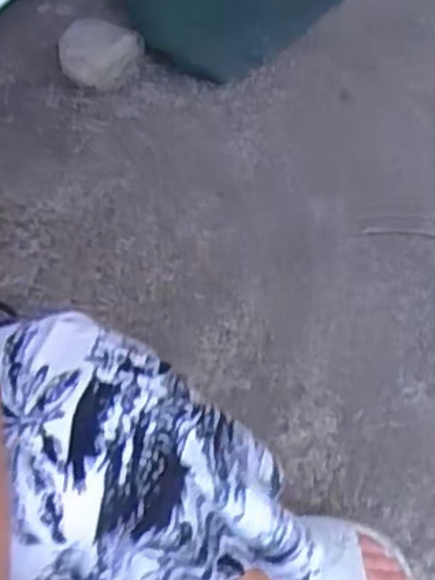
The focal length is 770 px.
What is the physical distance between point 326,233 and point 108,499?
54.2 cm

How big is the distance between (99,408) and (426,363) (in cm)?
50.8

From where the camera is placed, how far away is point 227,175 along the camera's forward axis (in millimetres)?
892

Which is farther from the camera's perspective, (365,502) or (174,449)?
(365,502)

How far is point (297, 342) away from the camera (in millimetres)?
810

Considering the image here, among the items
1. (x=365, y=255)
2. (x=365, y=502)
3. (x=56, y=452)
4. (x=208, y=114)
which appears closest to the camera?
(x=56, y=452)

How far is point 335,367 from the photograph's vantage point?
2.609 feet

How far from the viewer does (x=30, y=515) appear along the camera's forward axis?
13.25 inches

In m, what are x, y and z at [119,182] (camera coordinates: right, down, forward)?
(-0.115, -0.129, 0.923)

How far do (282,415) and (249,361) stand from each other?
6.5cm

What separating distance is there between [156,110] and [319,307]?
33.1 cm

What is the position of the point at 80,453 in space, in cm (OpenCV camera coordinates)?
(-5.5, 6.5, 33.7)

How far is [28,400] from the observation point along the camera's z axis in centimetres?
34.1

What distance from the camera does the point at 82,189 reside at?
92.5 cm

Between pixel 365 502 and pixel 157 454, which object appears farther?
pixel 365 502

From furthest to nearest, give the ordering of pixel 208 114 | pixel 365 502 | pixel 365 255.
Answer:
1. pixel 208 114
2. pixel 365 255
3. pixel 365 502

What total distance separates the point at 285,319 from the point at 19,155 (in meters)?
0.39

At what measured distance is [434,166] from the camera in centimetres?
86.1

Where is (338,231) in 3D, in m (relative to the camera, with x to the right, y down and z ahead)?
(0.133, -0.064, 0.838)

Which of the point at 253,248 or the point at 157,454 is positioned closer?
the point at 157,454

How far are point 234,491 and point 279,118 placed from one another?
23.10 inches

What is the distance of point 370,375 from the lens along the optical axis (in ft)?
2.58

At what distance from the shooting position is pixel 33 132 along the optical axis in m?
0.96
